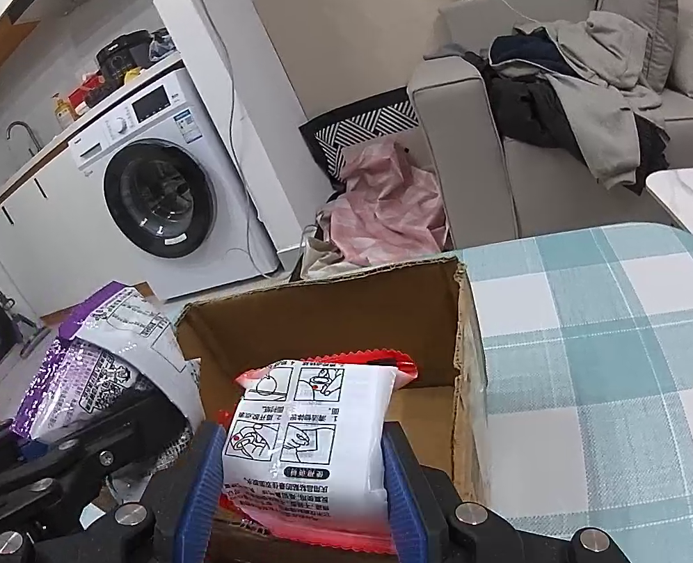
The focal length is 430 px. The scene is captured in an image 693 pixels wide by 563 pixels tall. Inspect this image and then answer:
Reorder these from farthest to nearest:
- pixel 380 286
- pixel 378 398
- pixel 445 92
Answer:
1. pixel 445 92
2. pixel 380 286
3. pixel 378 398

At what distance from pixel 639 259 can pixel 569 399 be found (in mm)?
177

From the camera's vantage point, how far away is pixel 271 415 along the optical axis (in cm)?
11.0

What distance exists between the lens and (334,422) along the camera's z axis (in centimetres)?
10.7

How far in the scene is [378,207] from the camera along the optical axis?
188.1 cm

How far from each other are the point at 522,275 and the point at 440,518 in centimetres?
32.8

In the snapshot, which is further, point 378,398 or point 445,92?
point 445,92

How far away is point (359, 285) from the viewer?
9.85 inches

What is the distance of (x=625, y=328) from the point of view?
0.269m

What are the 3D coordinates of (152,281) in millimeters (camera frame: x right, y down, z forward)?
(-997, -16, 2043)

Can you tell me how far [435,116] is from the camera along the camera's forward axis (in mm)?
1186

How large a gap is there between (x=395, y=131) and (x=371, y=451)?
2.273 m

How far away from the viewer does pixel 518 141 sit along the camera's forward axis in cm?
117.5

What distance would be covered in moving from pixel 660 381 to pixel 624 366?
0.030 m

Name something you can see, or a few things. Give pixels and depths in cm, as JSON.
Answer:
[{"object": "checked counter", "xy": [627, 404], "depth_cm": 21.8}]

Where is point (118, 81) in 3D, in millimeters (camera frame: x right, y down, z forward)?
(-1085, -1032, 1735)

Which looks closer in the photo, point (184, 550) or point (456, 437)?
point (184, 550)

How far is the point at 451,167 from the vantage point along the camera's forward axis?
4.189ft
